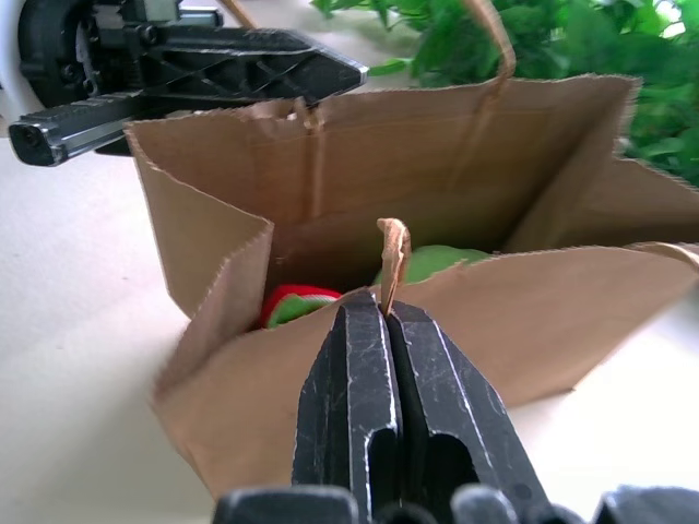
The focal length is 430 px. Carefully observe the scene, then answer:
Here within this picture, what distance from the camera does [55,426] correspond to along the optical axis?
19.9cm

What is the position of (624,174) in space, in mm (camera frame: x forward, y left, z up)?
(208, -137, 43)

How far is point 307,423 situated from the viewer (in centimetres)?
6.3

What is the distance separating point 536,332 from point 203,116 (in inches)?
5.60

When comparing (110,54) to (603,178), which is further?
(603,178)

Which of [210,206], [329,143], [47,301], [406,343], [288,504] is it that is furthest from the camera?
[47,301]

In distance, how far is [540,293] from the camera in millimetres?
149

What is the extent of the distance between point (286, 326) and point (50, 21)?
12.0 centimetres

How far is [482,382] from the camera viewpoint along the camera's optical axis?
6.7 cm

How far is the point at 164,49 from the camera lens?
14.7cm

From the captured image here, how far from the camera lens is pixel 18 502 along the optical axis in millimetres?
178

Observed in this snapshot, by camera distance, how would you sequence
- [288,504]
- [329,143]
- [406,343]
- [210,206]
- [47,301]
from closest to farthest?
[288,504]
[406,343]
[210,206]
[329,143]
[47,301]

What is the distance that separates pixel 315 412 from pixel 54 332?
8.88 inches

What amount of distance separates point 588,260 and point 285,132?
11.4cm

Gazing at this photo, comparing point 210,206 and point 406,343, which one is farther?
point 210,206

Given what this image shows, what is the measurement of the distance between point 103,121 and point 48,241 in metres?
0.171

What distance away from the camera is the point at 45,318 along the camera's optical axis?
234 mm

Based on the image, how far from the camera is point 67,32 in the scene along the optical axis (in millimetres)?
135

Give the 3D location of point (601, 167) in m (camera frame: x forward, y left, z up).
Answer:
(0.212, -0.128, 0.047)

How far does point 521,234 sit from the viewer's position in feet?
0.889

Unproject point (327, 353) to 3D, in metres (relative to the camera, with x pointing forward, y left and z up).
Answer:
(0.073, 0.003, -0.015)

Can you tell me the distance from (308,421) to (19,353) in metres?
0.227

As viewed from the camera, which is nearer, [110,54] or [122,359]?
[110,54]
